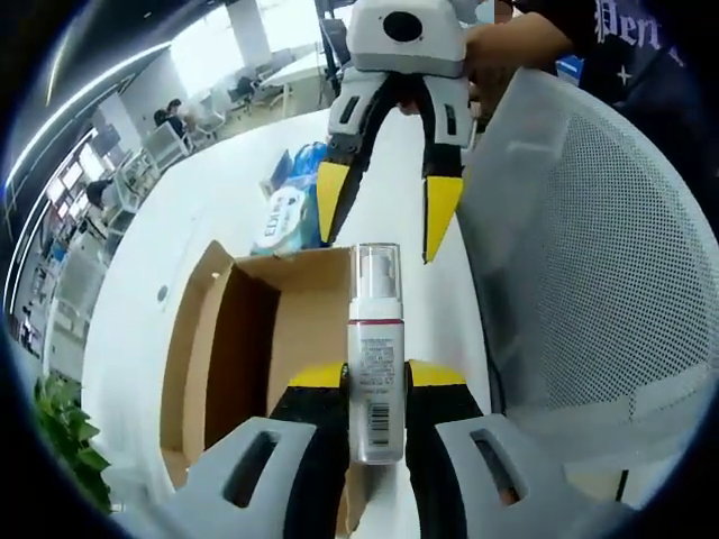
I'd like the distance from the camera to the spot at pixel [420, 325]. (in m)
0.282 m
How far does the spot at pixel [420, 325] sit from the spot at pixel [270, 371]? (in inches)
8.0 in
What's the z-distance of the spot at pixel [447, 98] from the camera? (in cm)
12.1 cm
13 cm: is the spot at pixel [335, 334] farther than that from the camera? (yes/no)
yes
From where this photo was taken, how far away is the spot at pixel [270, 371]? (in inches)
10.5 in
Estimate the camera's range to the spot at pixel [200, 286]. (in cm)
32.8 cm
